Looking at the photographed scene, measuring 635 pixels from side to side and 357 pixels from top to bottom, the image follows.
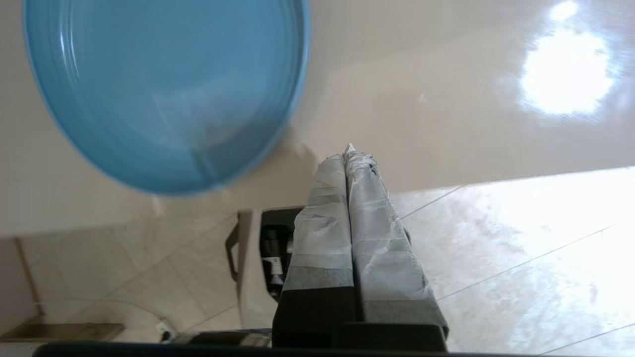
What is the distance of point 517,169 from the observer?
0.195 meters

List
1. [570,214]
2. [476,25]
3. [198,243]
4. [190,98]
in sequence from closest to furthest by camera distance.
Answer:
[476,25] < [190,98] < [570,214] < [198,243]

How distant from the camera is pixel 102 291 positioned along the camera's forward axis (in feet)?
5.118

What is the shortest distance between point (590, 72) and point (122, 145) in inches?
11.97

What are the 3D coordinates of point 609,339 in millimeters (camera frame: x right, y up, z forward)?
(1036, -570, 1126)

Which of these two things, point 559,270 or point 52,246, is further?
point 52,246

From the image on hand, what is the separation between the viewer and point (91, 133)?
0.228 metres

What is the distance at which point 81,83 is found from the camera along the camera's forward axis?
22.8cm

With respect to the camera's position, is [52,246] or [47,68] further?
[52,246]

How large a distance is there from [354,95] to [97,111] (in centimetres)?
18.8

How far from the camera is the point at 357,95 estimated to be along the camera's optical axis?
204 millimetres

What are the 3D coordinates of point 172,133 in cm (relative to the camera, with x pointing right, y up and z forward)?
(-10.9, 3.4, 23.5)

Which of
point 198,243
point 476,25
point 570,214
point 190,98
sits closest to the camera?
point 476,25

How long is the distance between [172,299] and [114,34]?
1.517 metres

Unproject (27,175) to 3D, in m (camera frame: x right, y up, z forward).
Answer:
(-0.253, 0.003, 0.273)

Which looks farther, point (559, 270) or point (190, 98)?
point (559, 270)

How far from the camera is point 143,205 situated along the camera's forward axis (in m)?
0.261

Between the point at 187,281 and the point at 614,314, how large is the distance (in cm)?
166.8

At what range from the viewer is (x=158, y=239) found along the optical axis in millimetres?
1434

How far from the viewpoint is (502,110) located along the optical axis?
188 millimetres

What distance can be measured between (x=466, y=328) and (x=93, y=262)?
5.647ft

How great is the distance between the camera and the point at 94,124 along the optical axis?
0.755 feet

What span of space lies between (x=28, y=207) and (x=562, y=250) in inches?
55.03
